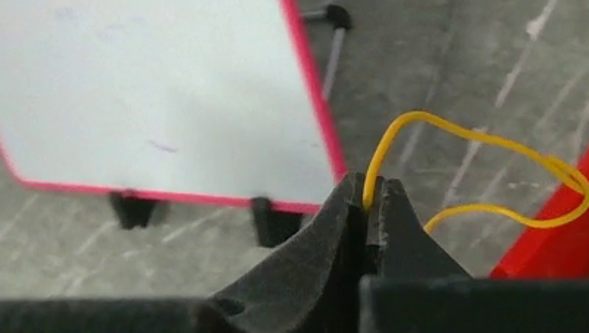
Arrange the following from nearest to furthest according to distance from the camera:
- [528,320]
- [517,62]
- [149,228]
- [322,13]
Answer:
[528,320]
[517,62]
[322,13]
[149,228]

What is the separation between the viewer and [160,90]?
0.414 meters

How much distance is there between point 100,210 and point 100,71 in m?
0.152

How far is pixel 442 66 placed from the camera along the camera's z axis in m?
0.381

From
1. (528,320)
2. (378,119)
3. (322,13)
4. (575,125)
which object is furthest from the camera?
(322,13)

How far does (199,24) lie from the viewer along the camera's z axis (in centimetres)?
35.9

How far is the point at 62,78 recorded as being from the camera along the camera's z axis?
49.4cm

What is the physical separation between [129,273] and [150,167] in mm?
102

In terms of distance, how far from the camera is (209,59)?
367mm

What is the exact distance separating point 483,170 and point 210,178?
0.172 meters

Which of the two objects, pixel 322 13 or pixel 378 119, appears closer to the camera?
pixel 378 119

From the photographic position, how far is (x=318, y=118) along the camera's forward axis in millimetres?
328

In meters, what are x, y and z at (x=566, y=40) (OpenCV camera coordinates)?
(0.151, -0.070, 0.332)

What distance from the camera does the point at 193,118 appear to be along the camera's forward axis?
0.403 metres

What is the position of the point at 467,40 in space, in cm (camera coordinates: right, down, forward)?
(10.5, -7.7, 37.4)

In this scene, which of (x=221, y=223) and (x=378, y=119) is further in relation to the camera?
(x=221, y=223)

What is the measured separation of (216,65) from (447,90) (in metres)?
0.136

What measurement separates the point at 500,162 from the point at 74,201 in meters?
0.388

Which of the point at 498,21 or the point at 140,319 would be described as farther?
the point at 498,21

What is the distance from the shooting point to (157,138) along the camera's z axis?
44.0 cm

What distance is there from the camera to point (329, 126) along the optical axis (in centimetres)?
32.8

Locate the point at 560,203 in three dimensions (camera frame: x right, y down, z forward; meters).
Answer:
(0.105, 0.015, 0.242)

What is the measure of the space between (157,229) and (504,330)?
1.618 ft
